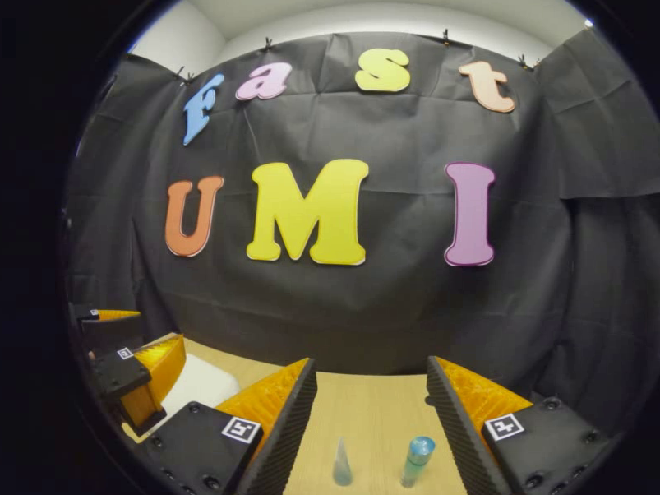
Of the spot at <340, 250> and the blue-capped tube at <416, 460>, the shallower in depth is the blue-capped tube at <416, 460>.
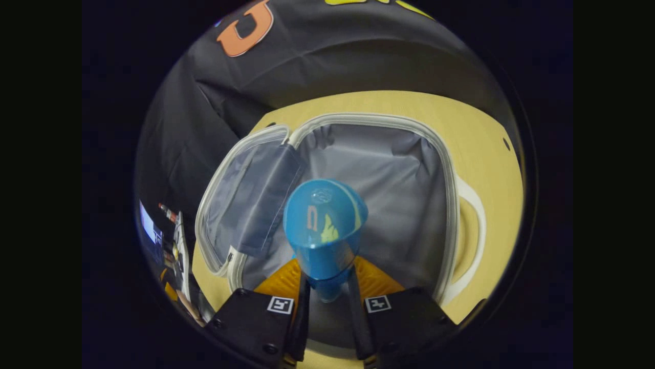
Of the spot at <274, 306> and the spot at <374, 272>, the shallower in depth is the spot at <274, 306>.
